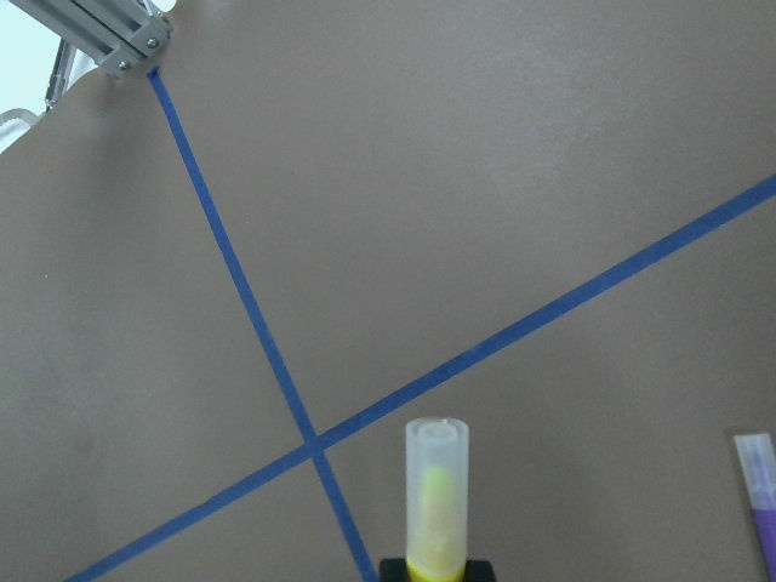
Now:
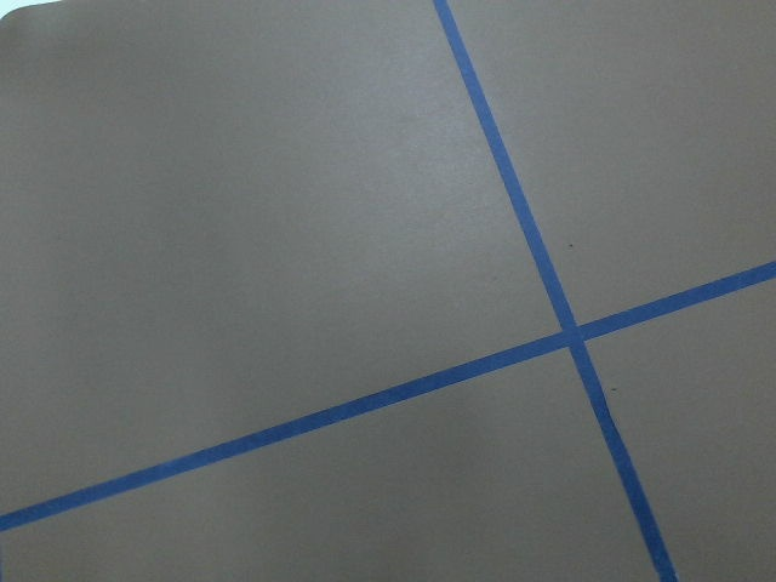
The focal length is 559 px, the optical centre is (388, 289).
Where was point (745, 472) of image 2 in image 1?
out of view
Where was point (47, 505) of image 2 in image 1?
[358, 417]
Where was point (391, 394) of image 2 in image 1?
[702, 223]
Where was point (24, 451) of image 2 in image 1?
[320, 373]
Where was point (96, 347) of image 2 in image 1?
[360, 261]
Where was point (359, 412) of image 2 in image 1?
[669, 251]
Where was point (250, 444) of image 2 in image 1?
[552, 313]
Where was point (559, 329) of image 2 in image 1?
out of view
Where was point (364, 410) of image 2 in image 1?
[674, 247]
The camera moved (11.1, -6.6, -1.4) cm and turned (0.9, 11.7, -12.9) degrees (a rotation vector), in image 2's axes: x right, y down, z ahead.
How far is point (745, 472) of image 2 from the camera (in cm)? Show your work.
Match in image 1: out of view, so can't triangulate
Estimated depth ≈ 32.4 cm
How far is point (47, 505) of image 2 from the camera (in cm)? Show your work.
Match in image 1: (358, 417)
Lens distortion: small
With the camera's turn undone = (358, 417) rotated by (-0.9, -11.7, 12.9) degrees = (211, 408)
Shift in x = 211 − 47 = 164 px
Pixels from centre = 211 − 388 = -177 px
Depth = (focal length × move right − pixels from centre × move ahead) / shift = (559 × 11.1 − (-177) × (-1.4)) / 164 = (6204.9 − 247.8) / 164 = 5957.1 / 164 = 36.3 cm
